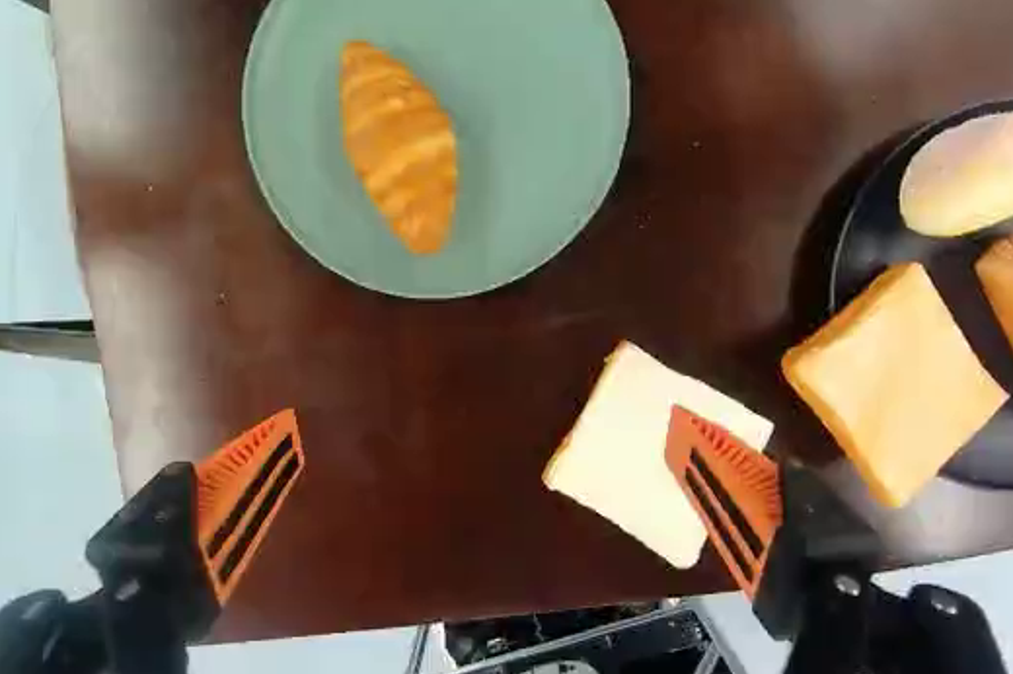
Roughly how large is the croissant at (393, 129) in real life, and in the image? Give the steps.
True span ≈ 13.4 cm
Endpoints: (350, 42), (447, 235)
Span in the image = sqrt((447 - 350)^2 + (235 - 42)^2) = 216 px
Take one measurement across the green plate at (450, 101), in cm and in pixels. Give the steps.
True span ≈ 25.3 cm
Endpoints: (242, 101), (628, 101)
Span in the image = 628 - 242 = 386 px
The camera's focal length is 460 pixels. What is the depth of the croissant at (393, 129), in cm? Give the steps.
Distance = focal length * true span / span in the image = 460 * 13.4 / 216 = 28.5 cm
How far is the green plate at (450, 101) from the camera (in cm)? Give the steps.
Distance = focal length * true span / span in the image = 460 * 25.3 / 386 = 30.2 cm
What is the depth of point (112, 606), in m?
0.099
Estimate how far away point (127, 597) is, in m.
0.101
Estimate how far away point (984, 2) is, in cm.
29.2
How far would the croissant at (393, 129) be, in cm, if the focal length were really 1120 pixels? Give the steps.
Distance = focal length * true span / span in the image = 1120 * 13.4 / 216 = 69.5 cm
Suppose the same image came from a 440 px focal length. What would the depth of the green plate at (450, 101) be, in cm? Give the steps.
Distance = focal length * true span / span in the image = 440 * 25.3 / 386 = 28.8 cm
